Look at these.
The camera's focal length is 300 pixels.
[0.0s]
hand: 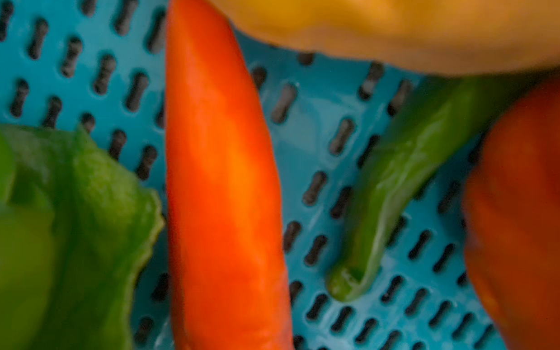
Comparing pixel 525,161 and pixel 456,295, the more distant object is pixel 456,295.
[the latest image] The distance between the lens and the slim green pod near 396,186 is 0.077 metres.
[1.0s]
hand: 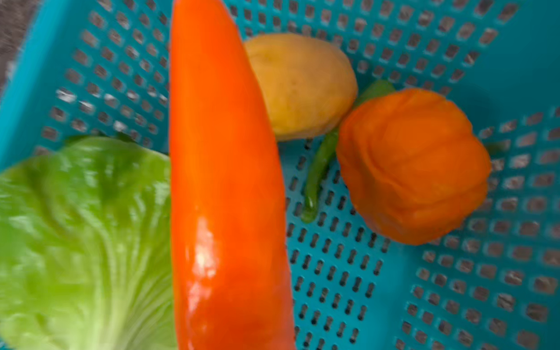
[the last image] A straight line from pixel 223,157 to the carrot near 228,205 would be 0.010 metres long.
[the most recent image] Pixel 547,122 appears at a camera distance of 0.162 metres.
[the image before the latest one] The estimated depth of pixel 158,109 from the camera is 0.080 metres.
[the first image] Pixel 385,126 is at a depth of 0.088 metres.
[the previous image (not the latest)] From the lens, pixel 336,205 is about 0.092 metres away.
